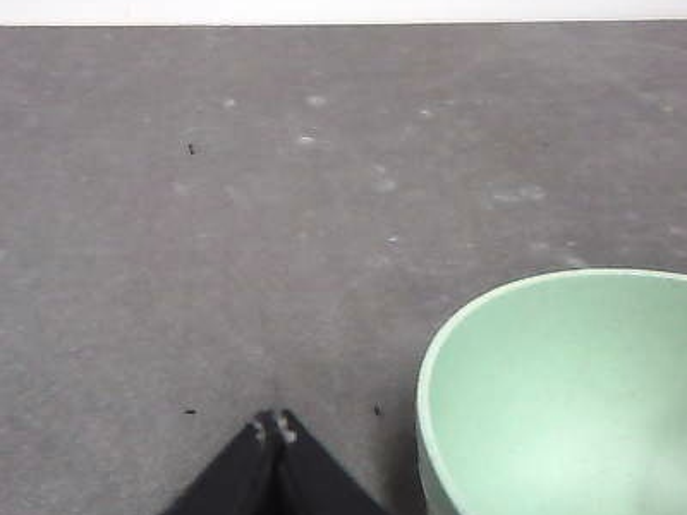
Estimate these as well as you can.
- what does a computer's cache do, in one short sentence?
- it keeps often-used data close at hand so it can be reached faster.
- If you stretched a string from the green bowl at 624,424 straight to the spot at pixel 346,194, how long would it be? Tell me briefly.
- roughly 0.240 meters
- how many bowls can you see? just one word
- one
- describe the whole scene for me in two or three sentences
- the view looks down over a grey, scuffed surface with some pale marks and a few tiny dark specks on it. a light green bowl is partly cut off at the lower right, and the dark gripper tips show at the bottom. a white strip runs along the top edge.
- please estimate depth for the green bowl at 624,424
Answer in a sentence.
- The green bowl at 624,424 sits about 0.277 meters away.
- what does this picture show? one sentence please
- a pale green bowl sits on a worn grey surface, with the dark tips of a gripper poking in at the bottom edge.
